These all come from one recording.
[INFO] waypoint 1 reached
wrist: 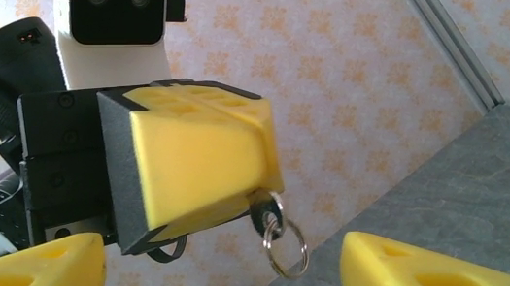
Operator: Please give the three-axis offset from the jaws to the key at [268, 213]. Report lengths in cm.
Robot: 1.2 centimeters right, 0.1 centimeters up, 1.1 centimeters forward
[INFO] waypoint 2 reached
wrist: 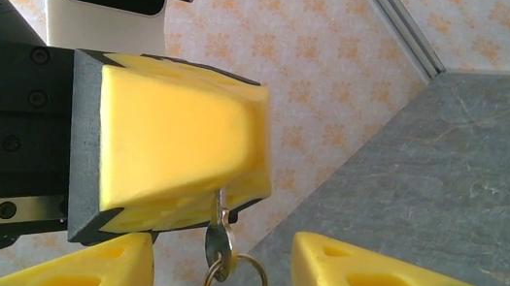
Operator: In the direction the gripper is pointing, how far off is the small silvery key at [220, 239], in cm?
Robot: 1.1 centimeters
